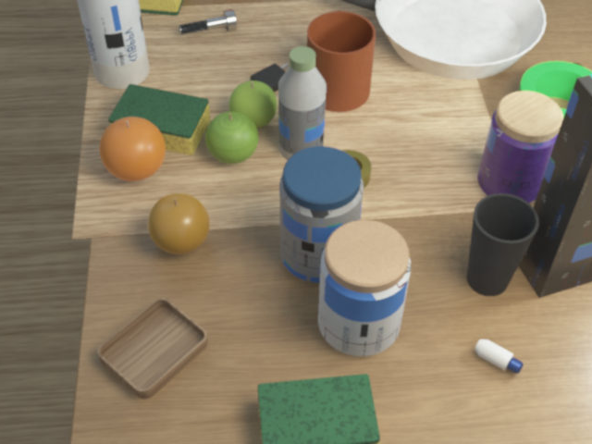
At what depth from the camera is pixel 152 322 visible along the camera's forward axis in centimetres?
92.6

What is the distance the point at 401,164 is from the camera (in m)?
1.081

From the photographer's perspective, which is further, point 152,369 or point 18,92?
point 18,92

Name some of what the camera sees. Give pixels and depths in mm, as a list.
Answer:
- bolt (211, 23): 1227 mm
- plug (498, 356): 884 mm
- bottle (301, 104): 1002 mm
- sponge (166, 115): 1082 mm

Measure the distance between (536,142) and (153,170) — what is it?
1.472 feet

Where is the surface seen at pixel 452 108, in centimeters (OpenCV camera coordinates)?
(21.0, -15.2, 114.6)

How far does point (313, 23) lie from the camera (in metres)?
1.106

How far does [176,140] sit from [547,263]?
18.53 inches

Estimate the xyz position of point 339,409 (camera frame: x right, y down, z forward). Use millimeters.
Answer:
(41, 180, 823)

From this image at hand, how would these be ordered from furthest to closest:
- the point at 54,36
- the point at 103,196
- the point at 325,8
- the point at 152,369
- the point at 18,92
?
1. the point at 54,36
2. the point at 18,92
3. the point at 325,8
4. the point at 103,196
5. the point at 152,369

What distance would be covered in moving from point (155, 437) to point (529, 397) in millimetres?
380

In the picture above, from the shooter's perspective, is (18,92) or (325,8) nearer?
(325,8)

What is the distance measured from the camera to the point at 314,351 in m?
0.907

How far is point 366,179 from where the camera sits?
1.046m

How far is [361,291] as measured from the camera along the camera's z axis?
32.02 inches

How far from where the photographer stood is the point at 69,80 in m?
2.208

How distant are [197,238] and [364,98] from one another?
13.10 inches

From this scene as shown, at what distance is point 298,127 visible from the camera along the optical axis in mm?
1031
